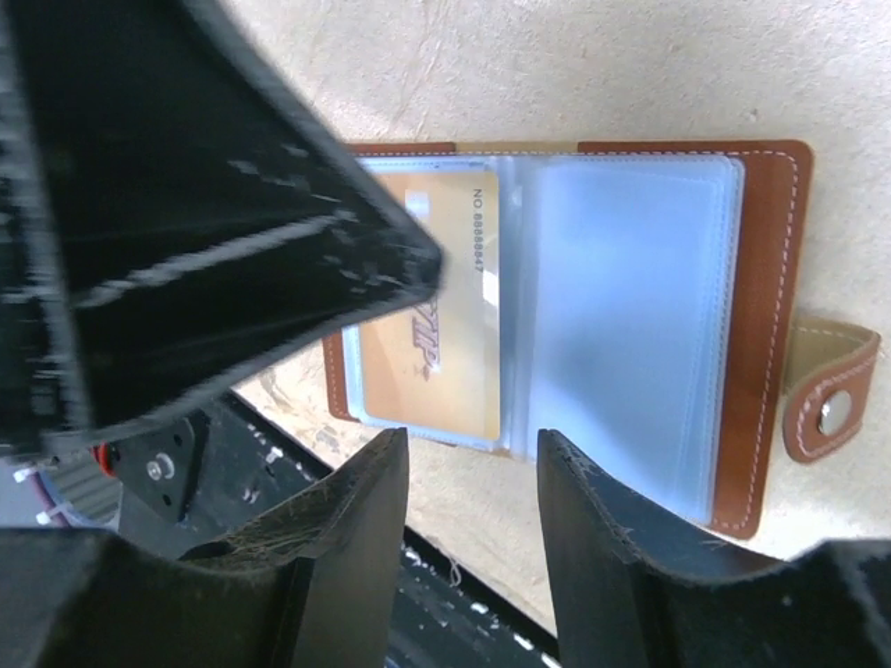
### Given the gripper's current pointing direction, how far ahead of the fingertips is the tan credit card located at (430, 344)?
5.4cm

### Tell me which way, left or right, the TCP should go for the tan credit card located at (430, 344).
Left

